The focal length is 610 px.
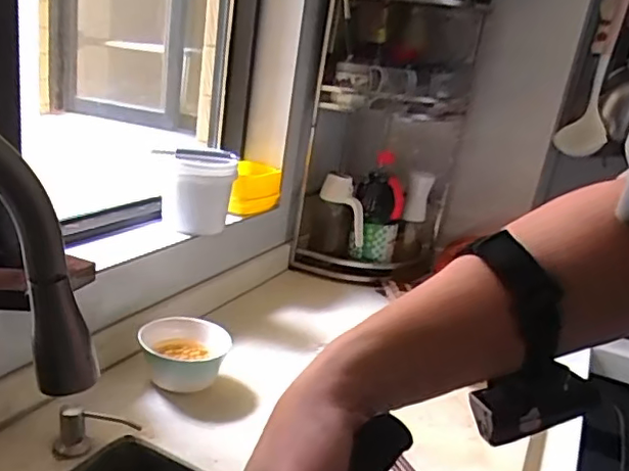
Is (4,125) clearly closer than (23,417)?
No

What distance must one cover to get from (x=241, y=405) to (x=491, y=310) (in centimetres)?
51.9

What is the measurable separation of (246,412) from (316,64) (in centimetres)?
76.6

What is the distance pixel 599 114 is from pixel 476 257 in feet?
3.662

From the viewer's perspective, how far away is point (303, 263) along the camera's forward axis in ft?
4.412

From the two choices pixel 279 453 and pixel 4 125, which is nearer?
pixel 279 453

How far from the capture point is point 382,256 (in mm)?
1329

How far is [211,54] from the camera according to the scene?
130.9cm

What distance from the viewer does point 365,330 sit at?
0.359 m

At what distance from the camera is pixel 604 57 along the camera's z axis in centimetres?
134.0

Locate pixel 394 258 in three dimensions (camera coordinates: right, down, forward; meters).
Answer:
(0.164, 0.054, 1.350)

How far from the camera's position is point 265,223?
1.246 m

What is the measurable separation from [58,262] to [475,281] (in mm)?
265

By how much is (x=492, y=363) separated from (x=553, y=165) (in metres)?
1.080

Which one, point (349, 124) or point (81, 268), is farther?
point (349, 124)

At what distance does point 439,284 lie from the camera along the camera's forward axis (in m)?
0.379

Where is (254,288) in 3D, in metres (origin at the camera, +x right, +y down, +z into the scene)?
(-0.123, 0.107, 1.205)

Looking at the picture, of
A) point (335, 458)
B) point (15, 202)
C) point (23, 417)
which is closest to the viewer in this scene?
point (335, 458)

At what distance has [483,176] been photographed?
4.724 ft

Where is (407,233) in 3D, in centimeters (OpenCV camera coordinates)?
(19.7, -0.1, 139.1)

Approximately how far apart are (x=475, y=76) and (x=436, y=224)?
0.327 meters

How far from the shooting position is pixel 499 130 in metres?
1.358

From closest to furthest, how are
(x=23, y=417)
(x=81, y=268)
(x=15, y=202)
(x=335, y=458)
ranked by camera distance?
(x=335, y=458), (x=15, y=202), (x=23, y=417), (x=81, y=268)
